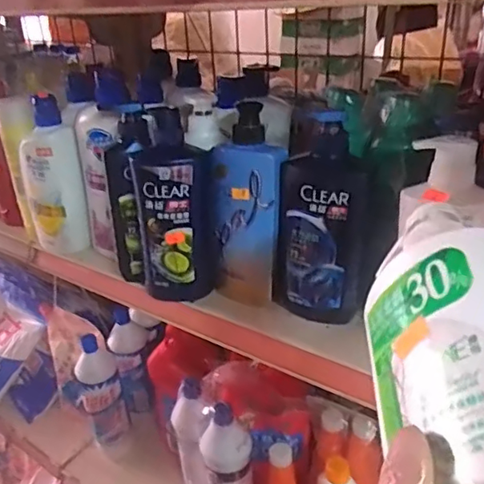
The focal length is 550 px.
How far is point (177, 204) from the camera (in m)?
0.62
